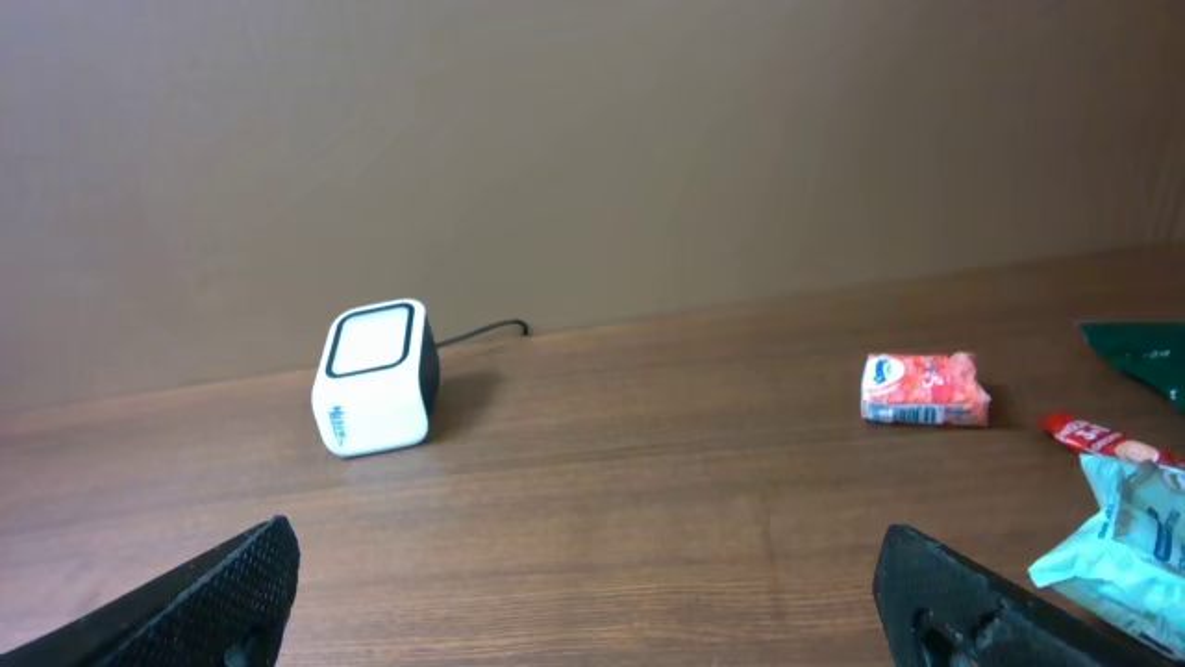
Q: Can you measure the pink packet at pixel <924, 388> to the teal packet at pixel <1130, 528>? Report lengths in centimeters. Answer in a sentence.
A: The estimated distance from the teal packet at pixel <1130, 528> to the pink packet at pixel <924, 388> is 13.3 cm.
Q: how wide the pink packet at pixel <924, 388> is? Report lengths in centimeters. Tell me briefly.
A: The pink packet at pixel <924, 388> is roughly 4.9 cm across.
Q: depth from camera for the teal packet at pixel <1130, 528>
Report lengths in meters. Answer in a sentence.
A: The depth of the teal packet at pixel <1130, 528> is 0.271 m.
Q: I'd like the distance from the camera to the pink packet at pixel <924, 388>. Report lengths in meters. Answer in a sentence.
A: The depth of the pink packet at pixel <924, 388> is 0.390 m.
